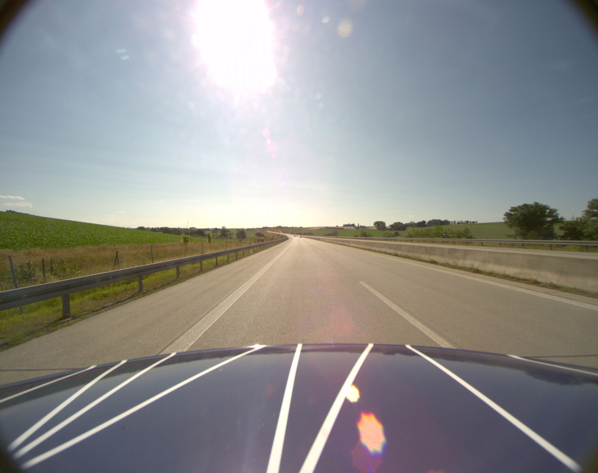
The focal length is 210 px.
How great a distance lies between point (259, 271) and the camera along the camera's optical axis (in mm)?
10069

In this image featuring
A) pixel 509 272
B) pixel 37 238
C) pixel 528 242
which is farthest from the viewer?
pixel 37 238

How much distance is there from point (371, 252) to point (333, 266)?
839 cm

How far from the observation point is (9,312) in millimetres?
3501

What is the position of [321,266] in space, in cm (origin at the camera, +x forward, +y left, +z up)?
(1110, -112, -145)

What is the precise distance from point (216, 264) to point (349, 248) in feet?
51.1

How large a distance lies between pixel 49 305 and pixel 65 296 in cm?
31

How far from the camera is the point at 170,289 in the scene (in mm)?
7055

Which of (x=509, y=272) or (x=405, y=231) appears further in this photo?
(x=405, y=231)

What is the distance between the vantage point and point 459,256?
8.85m

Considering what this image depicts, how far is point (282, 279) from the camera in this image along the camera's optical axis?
813 centimetres

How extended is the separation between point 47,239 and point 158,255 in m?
16.6

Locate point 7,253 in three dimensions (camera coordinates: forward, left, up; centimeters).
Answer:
(1896, 2644, -134)

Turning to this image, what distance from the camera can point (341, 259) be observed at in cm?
1405

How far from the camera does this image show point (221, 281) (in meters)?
8.16

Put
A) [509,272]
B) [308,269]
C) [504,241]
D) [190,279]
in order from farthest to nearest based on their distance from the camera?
[504,241]
[308,269]
[190,279]
[509,272]

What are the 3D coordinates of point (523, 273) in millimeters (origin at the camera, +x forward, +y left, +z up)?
(6227, -6623, -1028)

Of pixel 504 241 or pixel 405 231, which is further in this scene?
pixel 405 231

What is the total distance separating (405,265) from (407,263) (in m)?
0.66

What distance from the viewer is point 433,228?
40.6m

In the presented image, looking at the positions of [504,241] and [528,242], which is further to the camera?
[504,241]

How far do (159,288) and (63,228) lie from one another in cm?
6242

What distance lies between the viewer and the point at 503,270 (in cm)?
686
